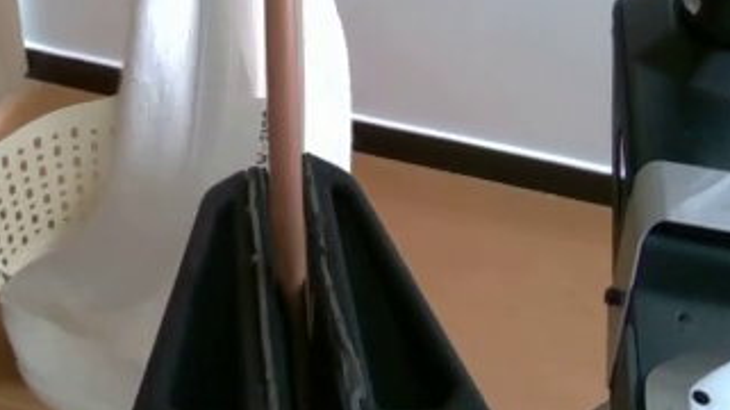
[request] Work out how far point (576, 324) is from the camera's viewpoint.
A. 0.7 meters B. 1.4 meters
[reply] B
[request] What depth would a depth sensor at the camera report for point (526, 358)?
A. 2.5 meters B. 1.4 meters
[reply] B
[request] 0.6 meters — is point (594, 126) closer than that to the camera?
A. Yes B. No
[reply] B
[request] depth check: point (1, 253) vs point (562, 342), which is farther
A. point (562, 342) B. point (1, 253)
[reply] A
